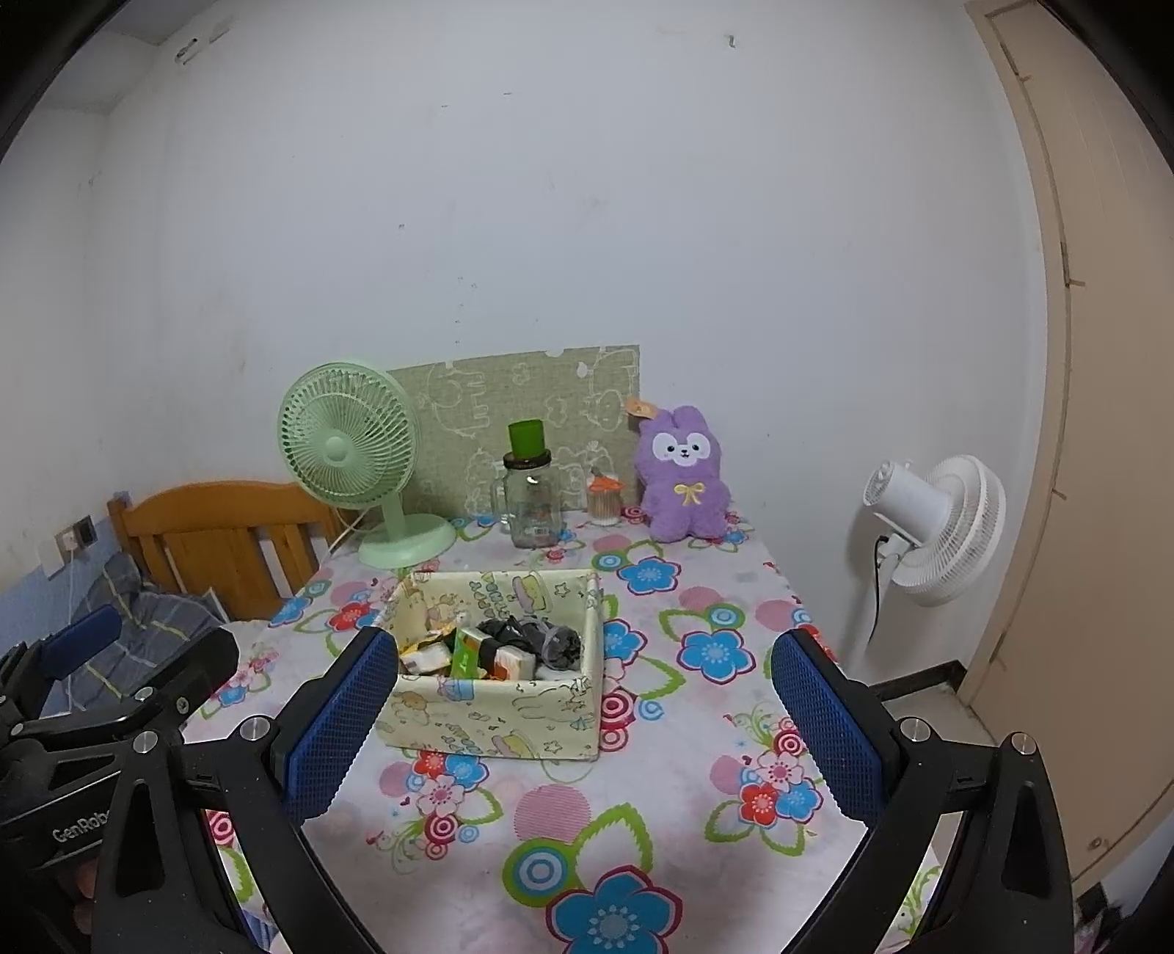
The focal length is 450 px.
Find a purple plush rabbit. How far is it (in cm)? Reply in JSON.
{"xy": [683, 478], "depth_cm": 66.7}
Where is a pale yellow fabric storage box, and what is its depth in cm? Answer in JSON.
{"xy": [500, 720], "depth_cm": 31.0}
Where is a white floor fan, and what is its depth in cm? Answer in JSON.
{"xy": [940, 529], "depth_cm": 60.7}
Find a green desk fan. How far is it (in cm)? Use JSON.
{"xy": [353, 456], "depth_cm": 54.8}
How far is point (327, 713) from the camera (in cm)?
7.2
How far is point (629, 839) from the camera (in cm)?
25.7
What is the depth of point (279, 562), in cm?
85.5
